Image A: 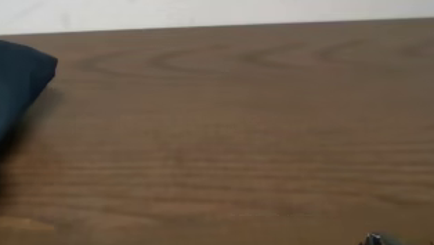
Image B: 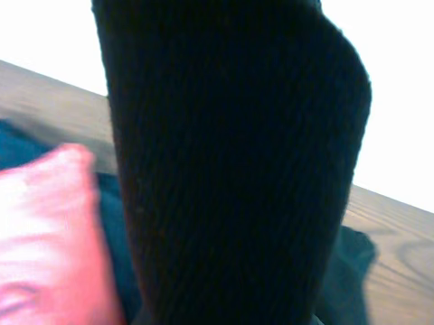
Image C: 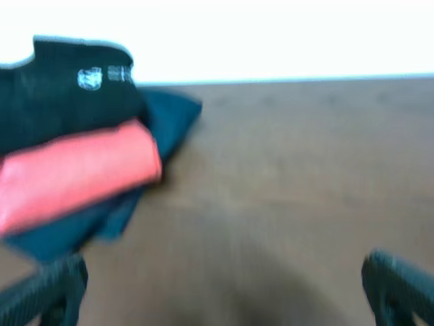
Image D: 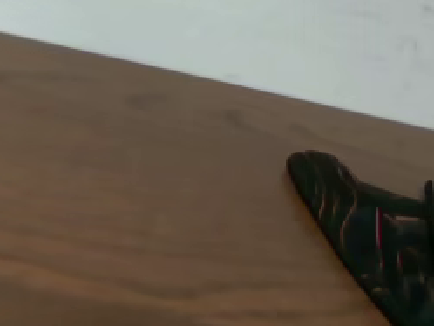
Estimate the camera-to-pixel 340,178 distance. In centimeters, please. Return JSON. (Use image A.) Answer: {"value_cm": 38.0}
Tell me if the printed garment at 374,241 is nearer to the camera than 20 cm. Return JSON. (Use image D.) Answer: {"value": false}
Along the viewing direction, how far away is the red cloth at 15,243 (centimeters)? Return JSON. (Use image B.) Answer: {"value_cm": 23.0}
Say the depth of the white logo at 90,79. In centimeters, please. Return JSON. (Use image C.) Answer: {"value_cm": 30.2}
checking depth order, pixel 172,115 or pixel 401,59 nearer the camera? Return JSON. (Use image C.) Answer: {"value": "pixel 172,115"}
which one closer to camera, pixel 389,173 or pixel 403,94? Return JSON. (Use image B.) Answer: {"value": "pixel 403,94"}
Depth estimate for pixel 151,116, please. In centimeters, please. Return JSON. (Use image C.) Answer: {"value_cm": 36.4}
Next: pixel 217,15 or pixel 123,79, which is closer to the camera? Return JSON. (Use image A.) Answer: {"value": "pixel 123,79"}
